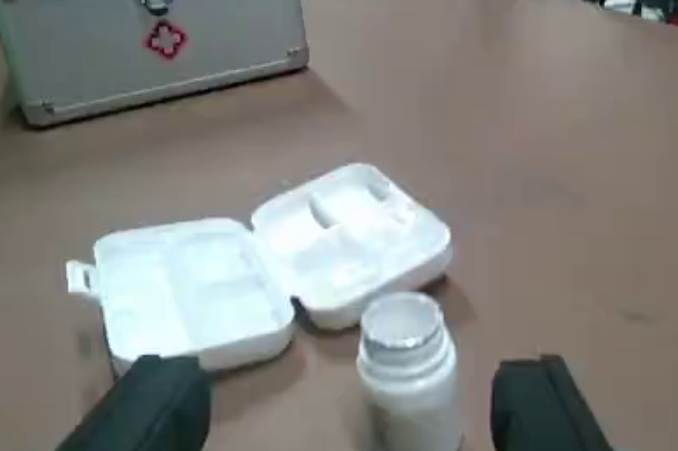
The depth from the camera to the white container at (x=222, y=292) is 309 millimetres.
